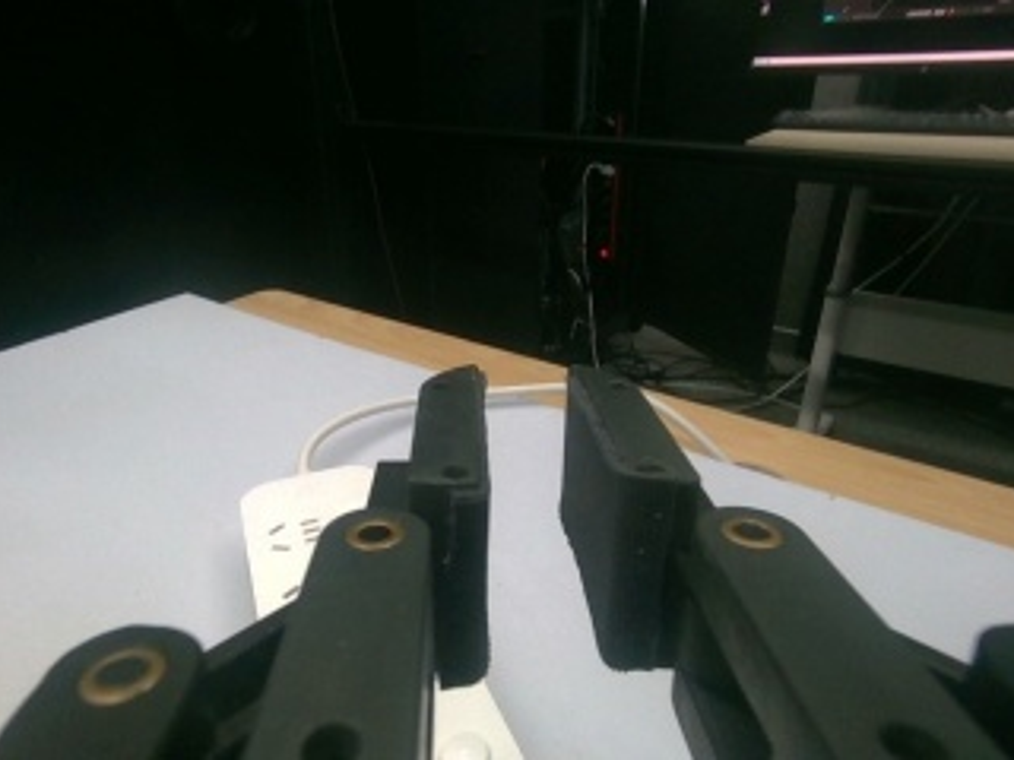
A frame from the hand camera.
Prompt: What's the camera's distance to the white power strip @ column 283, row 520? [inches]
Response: About 12.3 inches.

